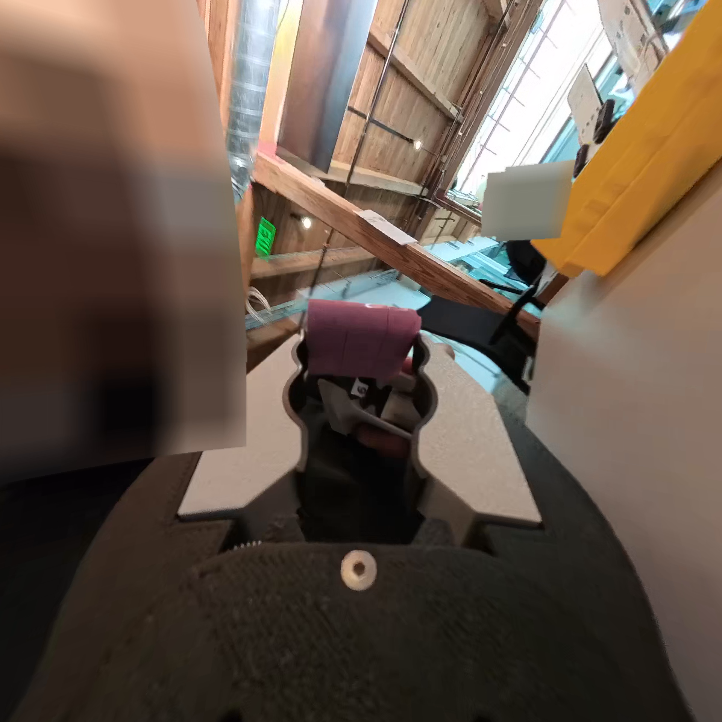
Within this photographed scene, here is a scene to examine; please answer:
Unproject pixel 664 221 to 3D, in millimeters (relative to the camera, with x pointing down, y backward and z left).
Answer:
(-153, -333, -333)

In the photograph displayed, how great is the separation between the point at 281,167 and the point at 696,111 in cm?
243.0

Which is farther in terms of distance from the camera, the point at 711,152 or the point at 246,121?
the point at 246,121

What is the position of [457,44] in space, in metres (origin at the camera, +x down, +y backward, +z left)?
(-4.475, -4.284, -1.359)

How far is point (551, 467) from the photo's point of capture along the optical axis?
0.236 feet

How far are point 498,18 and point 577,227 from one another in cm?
659.0

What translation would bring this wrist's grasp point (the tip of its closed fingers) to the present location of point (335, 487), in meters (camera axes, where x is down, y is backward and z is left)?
(0.115, -0.088, 0.020)

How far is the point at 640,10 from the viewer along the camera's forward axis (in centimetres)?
79.0

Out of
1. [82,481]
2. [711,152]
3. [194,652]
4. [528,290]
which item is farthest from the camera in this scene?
[528,290]

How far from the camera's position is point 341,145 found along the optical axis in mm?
3645

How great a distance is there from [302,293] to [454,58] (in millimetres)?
4081

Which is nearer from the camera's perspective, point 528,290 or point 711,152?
point 711,152

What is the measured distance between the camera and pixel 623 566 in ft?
0.178

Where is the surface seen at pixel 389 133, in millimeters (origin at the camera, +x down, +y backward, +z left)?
(-3227, -4293, -397)

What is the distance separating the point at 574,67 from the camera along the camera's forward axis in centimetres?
468.8

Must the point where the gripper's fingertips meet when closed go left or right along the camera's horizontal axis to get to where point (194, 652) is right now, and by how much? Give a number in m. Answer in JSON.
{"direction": "left", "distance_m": 0.023}

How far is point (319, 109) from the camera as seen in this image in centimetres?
217.9

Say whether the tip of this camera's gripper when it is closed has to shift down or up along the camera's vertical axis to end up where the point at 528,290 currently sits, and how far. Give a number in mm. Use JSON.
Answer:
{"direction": "up", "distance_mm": 217}

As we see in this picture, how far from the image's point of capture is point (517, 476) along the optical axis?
69 mm

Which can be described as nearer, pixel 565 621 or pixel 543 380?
pixel 565 621

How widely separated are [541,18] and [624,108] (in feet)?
6.339

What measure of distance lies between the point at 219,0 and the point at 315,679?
127.90 inches

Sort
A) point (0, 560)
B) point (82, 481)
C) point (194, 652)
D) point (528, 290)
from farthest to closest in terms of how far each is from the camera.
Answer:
1. point (528, 290)
2. point (82, 481)
3. point (0, 560)
4. point (194, 652)

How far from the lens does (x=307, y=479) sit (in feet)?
0.801

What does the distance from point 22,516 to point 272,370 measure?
0.740 feet

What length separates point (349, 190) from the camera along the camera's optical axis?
4360mm

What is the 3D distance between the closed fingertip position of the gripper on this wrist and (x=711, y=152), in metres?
0.429
